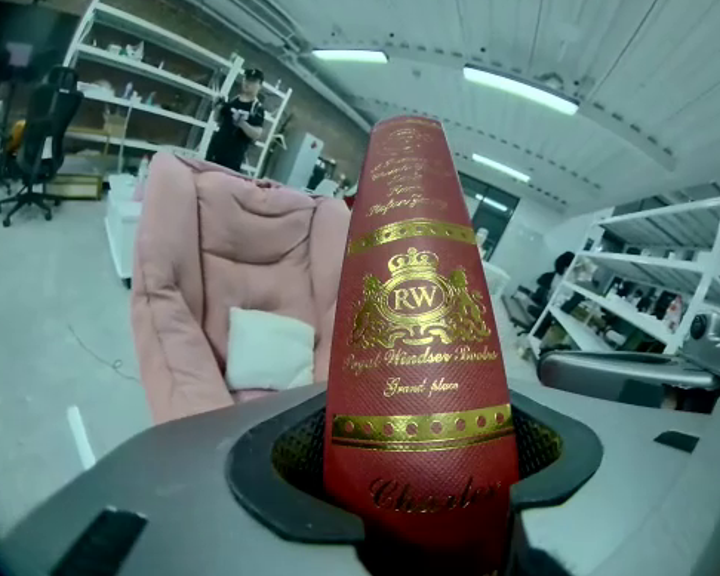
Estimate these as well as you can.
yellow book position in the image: not visible
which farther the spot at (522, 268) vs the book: spot at (522, 268)
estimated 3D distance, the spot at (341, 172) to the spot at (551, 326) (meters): 5.23
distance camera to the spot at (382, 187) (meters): 0.09
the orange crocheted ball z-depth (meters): not in this picture
